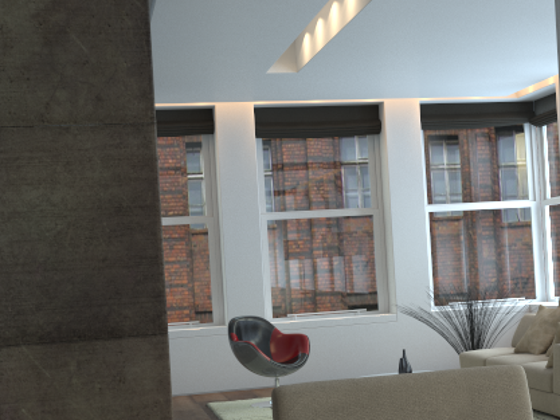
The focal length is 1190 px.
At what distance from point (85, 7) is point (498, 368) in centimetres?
304

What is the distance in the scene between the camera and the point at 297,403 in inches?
137

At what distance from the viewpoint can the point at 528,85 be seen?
1218 cm

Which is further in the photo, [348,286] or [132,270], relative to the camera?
[348,286]

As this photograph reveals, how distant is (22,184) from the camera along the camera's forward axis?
5699mm

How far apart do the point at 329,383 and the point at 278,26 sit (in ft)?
17.7

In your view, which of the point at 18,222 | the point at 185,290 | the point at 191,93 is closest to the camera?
the point at 18,222

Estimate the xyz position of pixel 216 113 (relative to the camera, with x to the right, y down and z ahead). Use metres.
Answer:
(-0.65, -1.01, 12.70)

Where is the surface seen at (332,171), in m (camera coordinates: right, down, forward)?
(0.58, -0.43, 13.23)

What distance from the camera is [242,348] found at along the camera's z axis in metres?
10.7

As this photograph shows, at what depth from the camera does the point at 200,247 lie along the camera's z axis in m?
12.9

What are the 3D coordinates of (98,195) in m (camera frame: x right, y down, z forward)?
(-0.84, -0.07, 5.75)

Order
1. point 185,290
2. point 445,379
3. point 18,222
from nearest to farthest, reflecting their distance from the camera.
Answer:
point 445,379 → point 18,222 → point 185,290

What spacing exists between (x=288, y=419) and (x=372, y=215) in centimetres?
983

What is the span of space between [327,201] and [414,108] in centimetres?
141

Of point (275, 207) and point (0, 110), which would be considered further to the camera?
point (275, 207)

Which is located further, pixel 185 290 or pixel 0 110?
pixel 185 290

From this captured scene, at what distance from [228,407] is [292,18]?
4127 millimetres

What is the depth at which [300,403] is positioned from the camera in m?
3.49

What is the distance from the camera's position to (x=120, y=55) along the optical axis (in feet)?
19.0

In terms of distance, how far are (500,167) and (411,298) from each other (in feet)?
6.33

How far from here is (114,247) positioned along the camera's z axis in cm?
575

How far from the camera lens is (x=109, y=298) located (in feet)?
18.8
